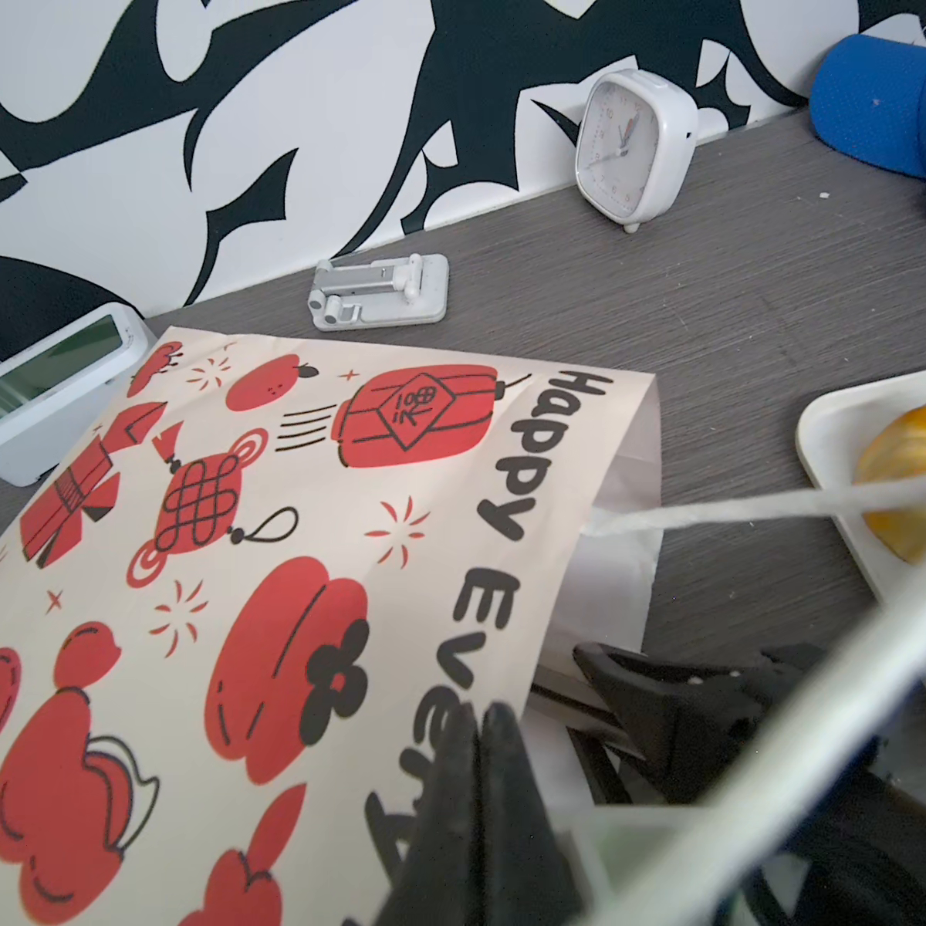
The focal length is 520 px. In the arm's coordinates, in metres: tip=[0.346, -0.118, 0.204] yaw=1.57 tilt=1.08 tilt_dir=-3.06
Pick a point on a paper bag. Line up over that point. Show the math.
Paper bag: at (212, 562)
Spot straight below the gripper: (529, 794)
Gap right in the picture ≈ -0.093 m
Gap up in the picture ≈ 0.056 m
Picture right, in the arm's axes = (cos(yaw), sin(yaw)) = (cos(1.57), sin(1.57)) = (0.001, 1.000)
Picture up, in the arm's axes = (-sin(yaw), cos(yaw)) = (-1.000, 0.001)
Move = gap right * picture right + gap up * picture up = -0.093 * (0.001, 1.000) + 0.056 * (-1.000, 0.001) = (-0.056, -0.093) m
Goal = tip + move = (0.346, -0.118) + (-0.056, -0.093) = (0.290, -0.211) m
Length of the move = sqrt((-0.056)^2 + (-0.093)^2) = 0.109 m
Lined up before moving (within 0.02 m)? 0.109 >= 0.02, so no
